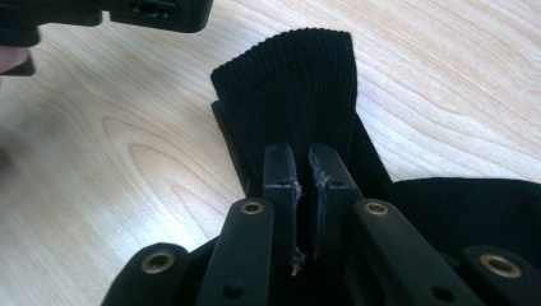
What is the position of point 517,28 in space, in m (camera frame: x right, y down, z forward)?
(0.146, -0.073, 0.163)

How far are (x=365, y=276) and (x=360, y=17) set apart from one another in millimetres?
165

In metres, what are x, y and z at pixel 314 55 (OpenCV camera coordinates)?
(0.018, -0.039, 0.111)

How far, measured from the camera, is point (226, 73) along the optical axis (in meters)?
0.114

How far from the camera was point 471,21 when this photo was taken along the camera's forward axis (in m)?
0.168

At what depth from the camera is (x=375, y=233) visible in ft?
0.201

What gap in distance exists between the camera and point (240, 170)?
148mm

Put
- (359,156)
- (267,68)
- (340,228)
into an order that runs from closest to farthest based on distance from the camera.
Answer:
(340,228), (267,68), (359,156)

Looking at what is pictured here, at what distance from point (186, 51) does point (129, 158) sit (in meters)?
0.079

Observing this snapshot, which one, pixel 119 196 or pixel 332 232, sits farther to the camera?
pixel 119 196

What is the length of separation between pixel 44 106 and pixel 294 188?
7.63 inches

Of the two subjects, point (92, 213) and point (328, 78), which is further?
point (92, 213)

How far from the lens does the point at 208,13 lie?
0.120 m

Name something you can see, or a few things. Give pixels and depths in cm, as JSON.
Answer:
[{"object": "sock", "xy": [287, 89], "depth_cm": 10.9}]

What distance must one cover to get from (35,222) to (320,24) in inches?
8.23

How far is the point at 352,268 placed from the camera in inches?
2.82

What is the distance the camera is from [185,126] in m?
0.166

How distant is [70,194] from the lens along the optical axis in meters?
0.161
